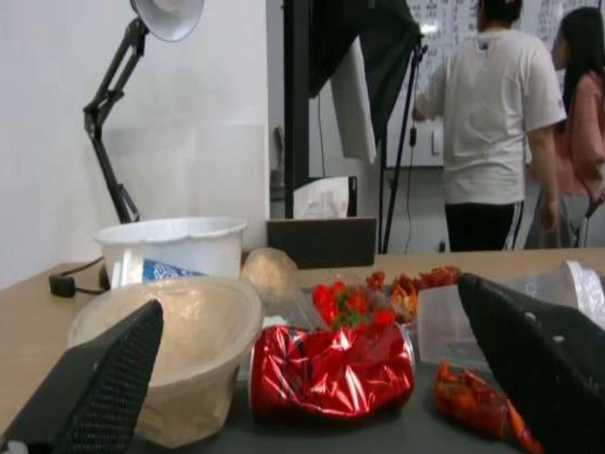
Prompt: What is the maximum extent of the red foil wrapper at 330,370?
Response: Approximately 12.8 centimeters.

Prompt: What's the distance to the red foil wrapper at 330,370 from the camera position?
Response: The camera is 29.6 centimeters from the red foil wrapper at 330,370.

